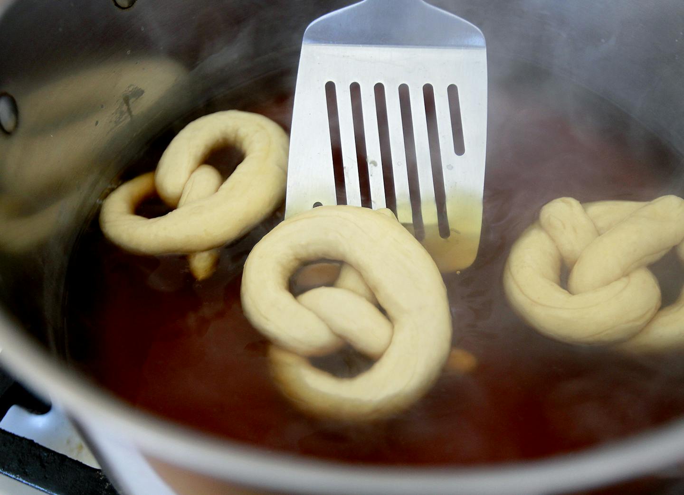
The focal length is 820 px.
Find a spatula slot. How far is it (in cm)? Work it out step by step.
Location: (411, 161)
Opposite edges: (403, 84), (419, 240)
Span in pixels = sqrt((419 - 403)^2 + (240 - 84)^2) = 157 px
True span ≈ 6.7 cm
Distance from the camera = focal length * true span / span in pixels = 820 * 6.7 / 157 = 35.0 cm
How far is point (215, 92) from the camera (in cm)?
40.6
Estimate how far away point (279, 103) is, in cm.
39.5
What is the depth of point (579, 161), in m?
0.360
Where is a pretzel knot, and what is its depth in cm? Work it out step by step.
Location: (350, 312)
Opposite edges: (287, 220), (413, 400)
Span in pixels = sqrt((413 - 287)^2 + (400 - 220)^2) = 220 px
True span ≈ 7.8 cm
Distance from the camera = focal length * true span / span in pixels = 820 * 7.8 / 220 = 29.1 cm
